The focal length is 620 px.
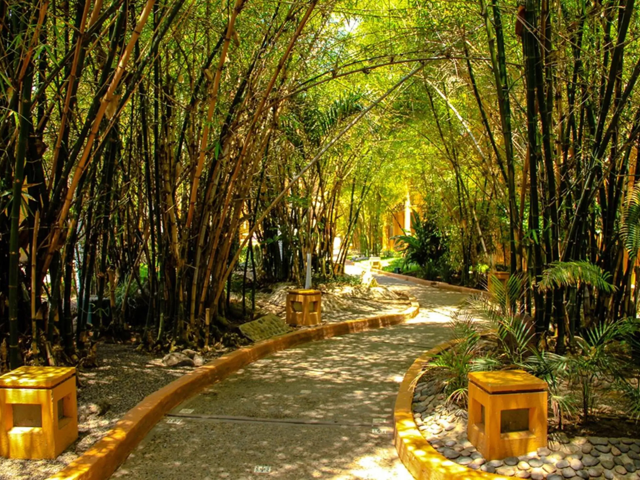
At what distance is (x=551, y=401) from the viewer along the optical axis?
301 cm

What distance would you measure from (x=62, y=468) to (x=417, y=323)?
18.0 ft

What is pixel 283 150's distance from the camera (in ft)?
24.2

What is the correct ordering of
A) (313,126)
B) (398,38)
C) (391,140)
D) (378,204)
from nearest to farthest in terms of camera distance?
(398,38) < (313,126) < (391,140) < (378,204)

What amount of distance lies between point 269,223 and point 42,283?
511cm

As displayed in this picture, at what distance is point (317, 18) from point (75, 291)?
11.5 feet

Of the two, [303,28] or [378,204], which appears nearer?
[303,28]

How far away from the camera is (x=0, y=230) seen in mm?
3505

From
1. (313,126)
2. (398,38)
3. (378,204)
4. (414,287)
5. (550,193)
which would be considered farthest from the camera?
(378,204)

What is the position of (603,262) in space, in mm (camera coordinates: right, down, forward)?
(1886, 148, 4097)

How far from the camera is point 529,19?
3.65 meters

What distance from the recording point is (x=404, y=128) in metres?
10.2

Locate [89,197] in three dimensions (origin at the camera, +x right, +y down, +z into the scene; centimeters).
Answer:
(-166, -30, 443)

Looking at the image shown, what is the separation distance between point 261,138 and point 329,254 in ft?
15.2

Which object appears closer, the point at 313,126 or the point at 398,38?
the point at 398,38

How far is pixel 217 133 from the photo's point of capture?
5.10m

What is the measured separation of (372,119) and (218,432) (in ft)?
19.4

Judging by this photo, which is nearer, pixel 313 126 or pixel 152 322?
pixel 152 322

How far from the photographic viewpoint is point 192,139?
4.91 meters

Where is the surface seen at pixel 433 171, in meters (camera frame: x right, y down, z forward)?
(2.31, -1.38, 12.46)

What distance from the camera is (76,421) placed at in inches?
117

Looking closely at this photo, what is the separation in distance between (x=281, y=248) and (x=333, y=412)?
5754 mm

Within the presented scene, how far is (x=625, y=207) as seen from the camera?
3.73 meters
